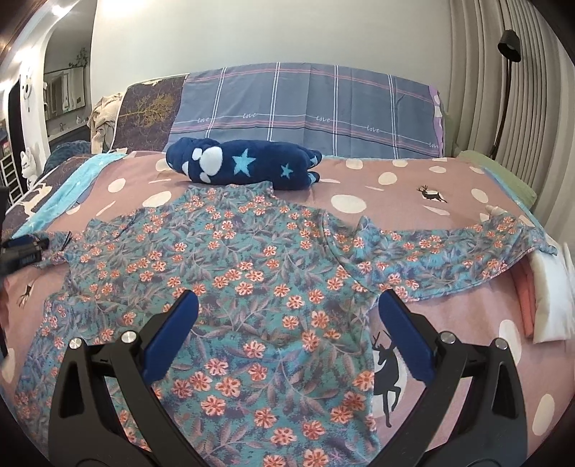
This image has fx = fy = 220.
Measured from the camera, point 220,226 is 34.7 cm away.
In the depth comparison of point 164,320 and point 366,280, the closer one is point 164,320.
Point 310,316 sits 21.9 cm from the camera.
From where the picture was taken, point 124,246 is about 29.1 cm away.
